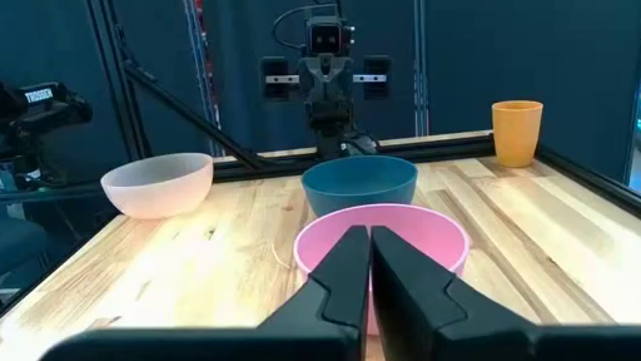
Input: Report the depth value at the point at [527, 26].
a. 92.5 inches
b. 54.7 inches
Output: b.
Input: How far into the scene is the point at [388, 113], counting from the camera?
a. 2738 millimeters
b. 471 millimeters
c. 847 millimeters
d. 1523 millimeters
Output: d.
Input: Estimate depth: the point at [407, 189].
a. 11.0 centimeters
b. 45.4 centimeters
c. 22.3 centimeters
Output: b.
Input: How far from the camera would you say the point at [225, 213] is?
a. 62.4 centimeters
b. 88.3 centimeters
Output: a.
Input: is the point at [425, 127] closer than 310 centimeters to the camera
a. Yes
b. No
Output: a.
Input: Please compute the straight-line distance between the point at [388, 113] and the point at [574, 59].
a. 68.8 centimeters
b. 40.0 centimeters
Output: a.
